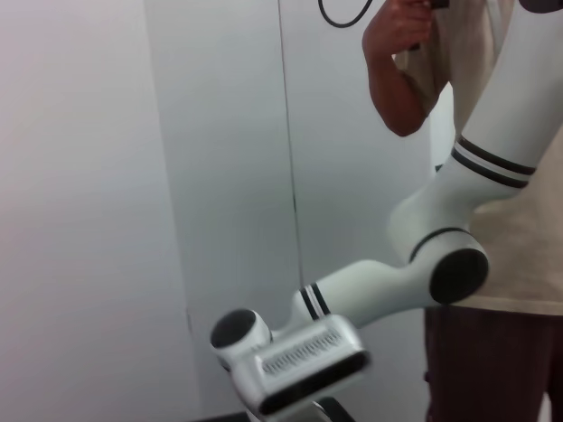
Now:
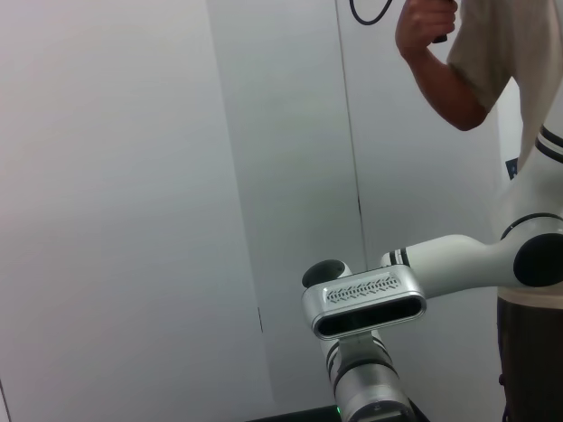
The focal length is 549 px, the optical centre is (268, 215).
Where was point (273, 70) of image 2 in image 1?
[211, 64]
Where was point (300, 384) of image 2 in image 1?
[232, 383]
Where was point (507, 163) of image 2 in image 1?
[436, 167]
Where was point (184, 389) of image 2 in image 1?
[109, 394]
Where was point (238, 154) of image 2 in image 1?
[173, 148]
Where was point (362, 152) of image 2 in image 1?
[300, 151]
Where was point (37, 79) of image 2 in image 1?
out of view
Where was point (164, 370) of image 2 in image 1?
[88, 374]
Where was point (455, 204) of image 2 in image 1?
[388, 205]
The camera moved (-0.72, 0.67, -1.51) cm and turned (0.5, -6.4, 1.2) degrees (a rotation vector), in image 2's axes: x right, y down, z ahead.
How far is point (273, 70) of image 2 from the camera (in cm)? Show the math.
In image 1: (211, 64)
Lens distortion: small
Corrected for the turn = (211, 64) rotated by (-0.5, 6.4, -1.2) degrees = (270, 71)
Disparity in x = 270 - 273 = -3 px, too small to triangulate
Depth by eye ≈ 139.4 cm
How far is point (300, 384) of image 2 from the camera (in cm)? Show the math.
In image 1: (232, 383)
Lens distortion: small
Corrected for the turn = (232, 383) rotated by (-0.5, 6.4, -1.2) degrees = (297, 388)
Disparity in y = 388 - 384 = 4 px, too small to triangulate
Depth by eye ≈ 153.7 cm
